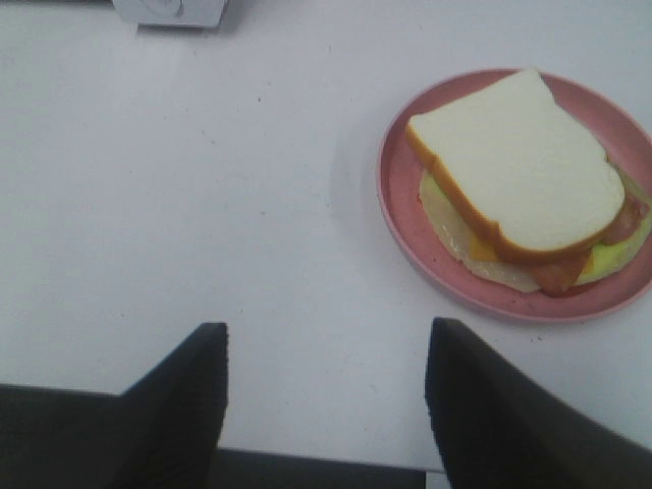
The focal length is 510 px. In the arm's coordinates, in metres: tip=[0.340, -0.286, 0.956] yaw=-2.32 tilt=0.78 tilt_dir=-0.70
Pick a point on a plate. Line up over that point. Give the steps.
Plate: at (387, 195)
Going straight down, the gripper lands at: (334, 415)
Error right in the image ≈ 0.042 m
Error up in the image ≈ 0.152 m
Image right, in the arm's axes = (cos(yaw), sin(yaw)) = (cos(-2.32), sin(-2.32)) = (-0.681, -0.732)
Image up, in the arm's axes = (-sin(yaw), cos(yaw)) = (0.732, -0.681)
Move = error right × image right + error up × image up = 0.042 × (-0.681, -0.732) + 0.152 × (0.732, -0.681) = (0.083, -0.134) m
Goal = tip + move = (0.340, -0.286) + (0.083, -0.134) = (0.423, -0.420) m
Length of the move = √(0.083² + (-0.134)²) = 0.158 m
Lined up to begin with (within 0.02 m)? 0.158 ≥ 0.02, so no
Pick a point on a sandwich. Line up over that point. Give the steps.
Sandwich: at (514, 164)
Going straight down, the gripper lands at: (334, 415)
Error right in the image ≈ 0.120 m
Error up in the image ≈ 0.151 m
Image right, in the arm's axes = (cos(yaw), sin(yaw)) = (cos(-2.32), sin(-2.32)) = (-0.681, -0.732)
Image up, in the arm's axes = (-sin(yaw), cos(yaw)) = (0.732, -0.681)
Move = error right × image right + error up × image up = 0.120 × (-0.681, -0.732) + 0.151 × (0.732, -0.681) = (0.029, -0.191) m
Goal = tip + move = (0.340, -0.286) + (0.029, -0.191) = (0.369, -0.477) m
Length of the move = √(0.029² + (-0.191)²) = 0.193 m
Lined up to begin with (within 0.02 m)? 0.193 ≥ 0.02, so no
